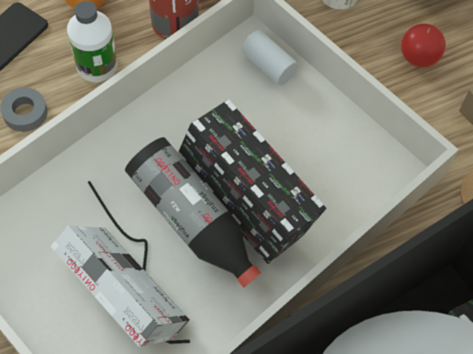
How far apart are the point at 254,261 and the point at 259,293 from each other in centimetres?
4.5

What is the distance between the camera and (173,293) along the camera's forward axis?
3.653ft

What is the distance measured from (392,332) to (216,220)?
25.1 cm

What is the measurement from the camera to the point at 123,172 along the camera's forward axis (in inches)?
47.03

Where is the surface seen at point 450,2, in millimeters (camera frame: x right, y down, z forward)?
(342, -279, 1355)

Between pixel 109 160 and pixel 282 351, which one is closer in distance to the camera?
pixel 282 351

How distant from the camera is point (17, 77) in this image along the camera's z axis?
1268mm

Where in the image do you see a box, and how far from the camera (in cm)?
(250, 180), 104.2 cm

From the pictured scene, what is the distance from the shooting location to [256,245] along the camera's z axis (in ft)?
3.589

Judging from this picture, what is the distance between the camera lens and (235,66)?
1284 mm

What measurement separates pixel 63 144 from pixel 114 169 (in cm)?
7.9

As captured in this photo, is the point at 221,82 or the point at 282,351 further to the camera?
the point at 221,82

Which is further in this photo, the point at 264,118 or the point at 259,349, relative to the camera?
the point at 264,118

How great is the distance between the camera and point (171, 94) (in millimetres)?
1257

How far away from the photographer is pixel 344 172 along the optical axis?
1204 mm

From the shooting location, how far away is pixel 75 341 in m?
1.081

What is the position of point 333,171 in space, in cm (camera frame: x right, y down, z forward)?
(13.8, -0.8, 120.4)

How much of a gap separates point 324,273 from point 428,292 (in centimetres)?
15.2
